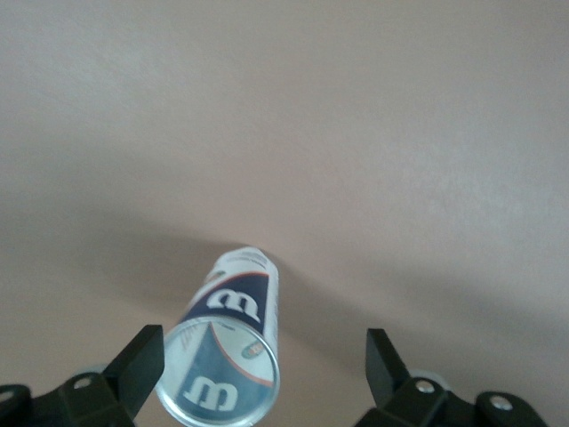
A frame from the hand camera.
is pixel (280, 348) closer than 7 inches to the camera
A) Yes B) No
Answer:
B)
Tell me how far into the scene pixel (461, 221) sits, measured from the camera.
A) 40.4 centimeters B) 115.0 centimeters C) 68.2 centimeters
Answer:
A)
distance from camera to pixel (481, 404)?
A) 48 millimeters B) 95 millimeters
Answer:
B)
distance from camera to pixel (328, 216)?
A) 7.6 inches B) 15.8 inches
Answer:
B)
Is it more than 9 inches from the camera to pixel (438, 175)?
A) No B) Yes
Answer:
B)
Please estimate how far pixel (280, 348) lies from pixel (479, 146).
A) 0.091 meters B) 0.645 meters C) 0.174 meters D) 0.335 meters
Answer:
D)
